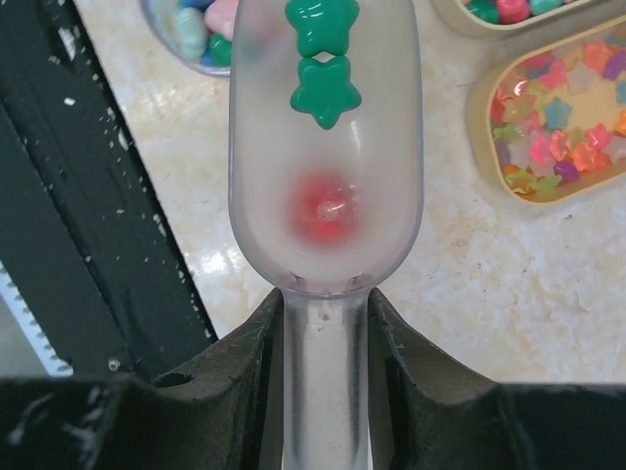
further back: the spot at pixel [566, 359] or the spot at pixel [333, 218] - The spot at pixel [566, 359].
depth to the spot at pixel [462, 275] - 13.5 inches.
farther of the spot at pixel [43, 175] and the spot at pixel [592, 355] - The spot at pixel [592, 355].
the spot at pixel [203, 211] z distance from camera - 12.5 inches.
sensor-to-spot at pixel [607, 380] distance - 15.1 inches.
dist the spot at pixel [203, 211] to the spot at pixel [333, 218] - 8.4 inches.
